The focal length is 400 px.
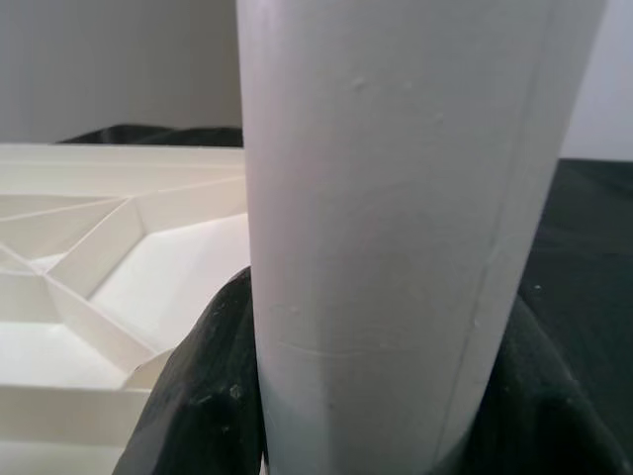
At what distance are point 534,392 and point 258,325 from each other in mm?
40

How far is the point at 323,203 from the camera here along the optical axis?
51 millimetres

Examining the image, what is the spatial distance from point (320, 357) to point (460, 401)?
0.022 metres

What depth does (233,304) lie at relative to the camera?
0.070 metres

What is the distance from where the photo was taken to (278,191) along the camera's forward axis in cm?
5.3

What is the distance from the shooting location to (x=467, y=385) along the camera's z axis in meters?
0.057

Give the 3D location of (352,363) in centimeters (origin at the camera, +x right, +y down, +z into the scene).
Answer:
(0.5, 1.8, 5.4)

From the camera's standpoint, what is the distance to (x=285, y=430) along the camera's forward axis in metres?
0.062

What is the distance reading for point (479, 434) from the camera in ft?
0.201

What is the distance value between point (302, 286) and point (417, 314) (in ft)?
0.051

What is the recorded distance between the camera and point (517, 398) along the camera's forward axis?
2.17 inches

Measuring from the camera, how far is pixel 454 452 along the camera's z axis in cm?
6.1

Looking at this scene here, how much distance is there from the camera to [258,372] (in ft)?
0.203

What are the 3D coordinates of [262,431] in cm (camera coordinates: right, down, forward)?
(-0.9, 3.3, 6.5)

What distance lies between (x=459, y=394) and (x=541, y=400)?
1.1 cm

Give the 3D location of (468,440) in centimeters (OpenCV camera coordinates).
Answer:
(2.4, 3.2, 6.2)

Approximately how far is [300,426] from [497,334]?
3.2 cm
